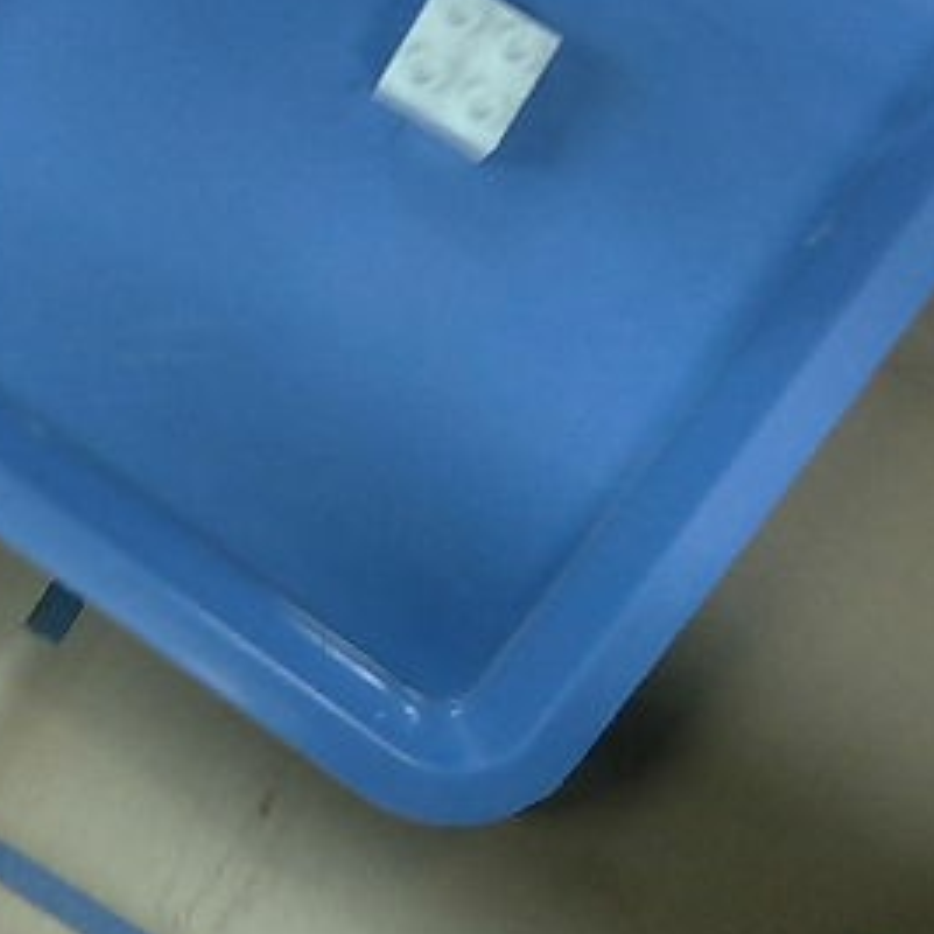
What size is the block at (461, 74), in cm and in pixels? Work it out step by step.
True span: about 3.5 cm
Edges: (427, 130), (506, 3)
Span in pixels = sqrt((506 - 427)^2 + (130 - 3)^2) = 150 px
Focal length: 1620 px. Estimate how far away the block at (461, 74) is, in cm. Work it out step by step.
Distance = focal length * true span / span in pixels = 1620 * 3.5 / 150 = 37.8 cm
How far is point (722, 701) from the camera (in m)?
0.424
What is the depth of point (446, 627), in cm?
42.0
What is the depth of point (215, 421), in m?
0.415
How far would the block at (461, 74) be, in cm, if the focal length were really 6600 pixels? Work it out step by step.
Distance = focal length * true span / span in pixels = 6600 * 3.5 / 150 = 154.0 cm
